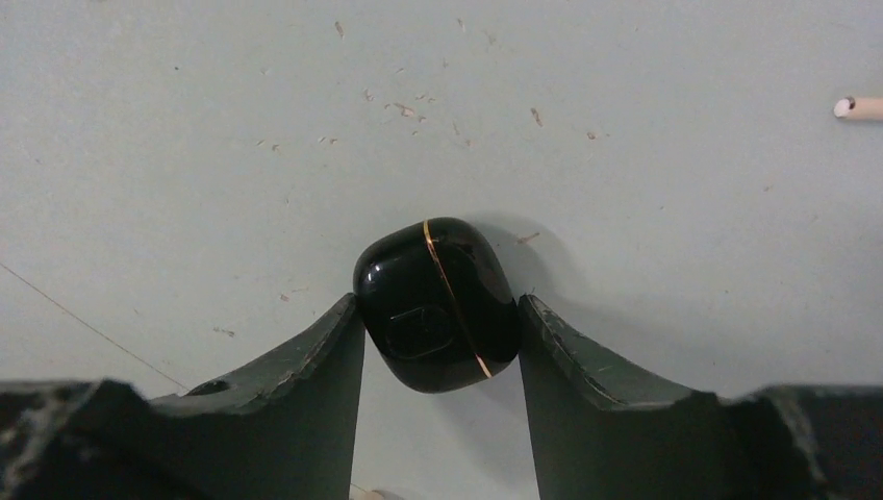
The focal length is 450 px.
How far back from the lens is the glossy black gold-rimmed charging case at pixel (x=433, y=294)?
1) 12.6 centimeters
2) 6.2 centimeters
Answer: 1
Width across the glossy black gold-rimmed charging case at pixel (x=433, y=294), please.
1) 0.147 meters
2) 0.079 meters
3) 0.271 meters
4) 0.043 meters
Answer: 4
